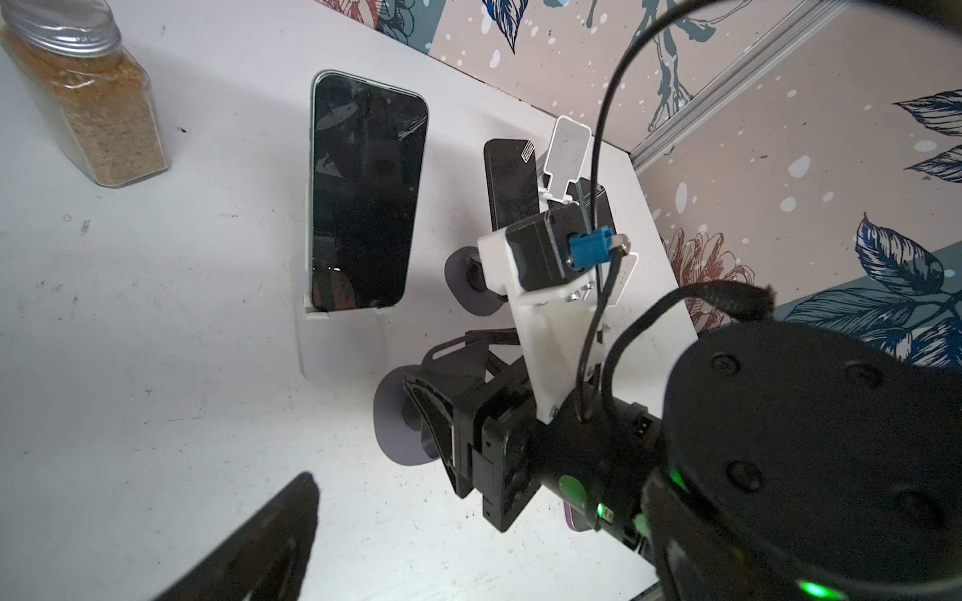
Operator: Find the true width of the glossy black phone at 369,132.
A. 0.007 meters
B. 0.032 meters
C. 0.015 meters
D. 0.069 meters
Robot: D.
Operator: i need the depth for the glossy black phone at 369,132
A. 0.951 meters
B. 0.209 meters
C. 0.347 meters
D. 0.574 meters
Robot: B.
